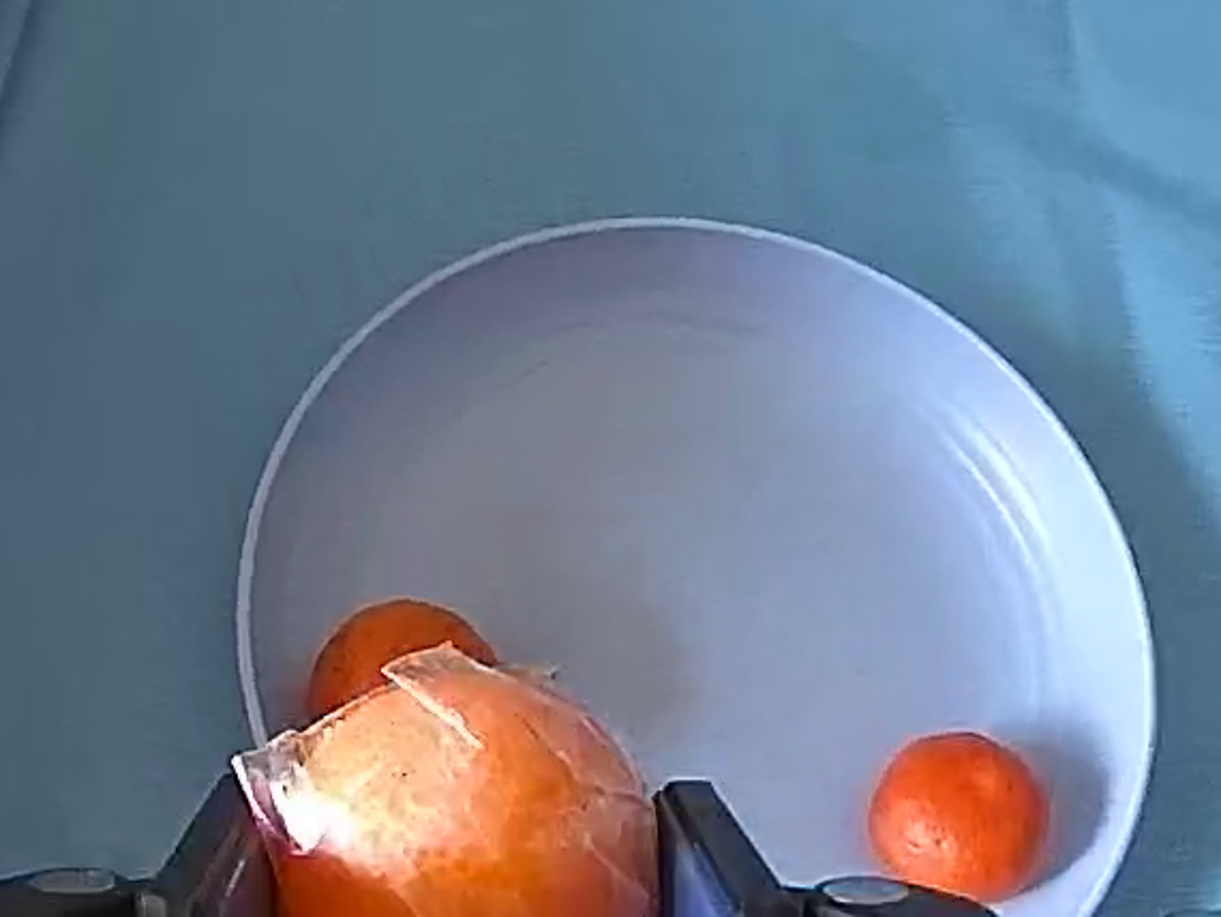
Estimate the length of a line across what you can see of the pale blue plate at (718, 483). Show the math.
Actual size ≈ 19.6 cm
Edges: (288, 421), (1151, 661)
Apparent size = sqrt((1151 - 288)^2 + (661 - 421)^2) = 896 px
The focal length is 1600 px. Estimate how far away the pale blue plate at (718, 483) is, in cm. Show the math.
Distance = focal length * actual size / apparent size = 1600 * 19.6 / 896 = 35.0 cm
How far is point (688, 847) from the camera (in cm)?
12.5
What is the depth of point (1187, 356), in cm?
39.9
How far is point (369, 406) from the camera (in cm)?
33.9
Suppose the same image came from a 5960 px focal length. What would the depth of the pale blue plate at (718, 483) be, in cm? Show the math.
Distance = focal length * actual size / apparent size = 5960 * 19.6 / 896 = 130.4 cm
